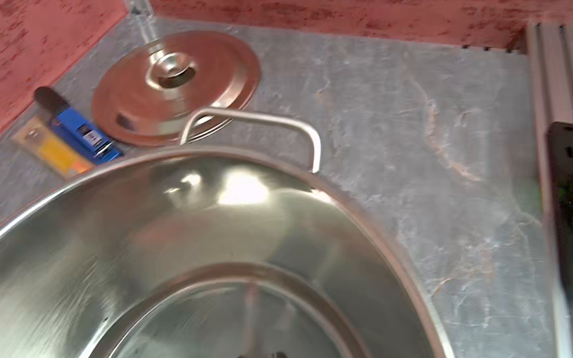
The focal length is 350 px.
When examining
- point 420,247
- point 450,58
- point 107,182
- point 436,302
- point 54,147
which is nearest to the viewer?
point 107,182

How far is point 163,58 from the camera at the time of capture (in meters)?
0.533

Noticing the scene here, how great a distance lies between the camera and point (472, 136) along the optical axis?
437mm

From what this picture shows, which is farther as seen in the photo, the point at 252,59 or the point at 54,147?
the point at 252,59

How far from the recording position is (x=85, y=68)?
590 millimetres

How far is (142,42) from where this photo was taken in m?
0.623

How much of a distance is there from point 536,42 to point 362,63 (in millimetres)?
246

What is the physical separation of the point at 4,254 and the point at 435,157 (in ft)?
1.348

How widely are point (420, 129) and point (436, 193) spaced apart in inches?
3.61

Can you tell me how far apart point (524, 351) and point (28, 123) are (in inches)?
25.20

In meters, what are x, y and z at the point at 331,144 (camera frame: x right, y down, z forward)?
(0.054, -0.041, 0.446)

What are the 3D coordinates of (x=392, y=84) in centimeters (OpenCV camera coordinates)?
(14.6, -12.4, 50.2)

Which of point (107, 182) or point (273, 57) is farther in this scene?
point (273, 57)

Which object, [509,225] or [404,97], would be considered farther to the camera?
[404,97]

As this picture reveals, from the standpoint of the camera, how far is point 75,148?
0.450 meters

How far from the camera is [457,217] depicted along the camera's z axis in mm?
374

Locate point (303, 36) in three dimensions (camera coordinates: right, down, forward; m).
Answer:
(0.027, -0.223, 0.591)

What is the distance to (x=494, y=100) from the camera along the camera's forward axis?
0.468m

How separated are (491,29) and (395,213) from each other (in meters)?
0.387

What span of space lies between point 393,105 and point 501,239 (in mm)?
200

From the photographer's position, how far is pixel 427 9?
1.931 ft

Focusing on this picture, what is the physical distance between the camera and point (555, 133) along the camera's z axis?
0.416 metres

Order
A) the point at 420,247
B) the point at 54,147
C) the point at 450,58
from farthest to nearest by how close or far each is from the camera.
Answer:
the point at 450,58 → the point at 54,147 → the point at 420,247
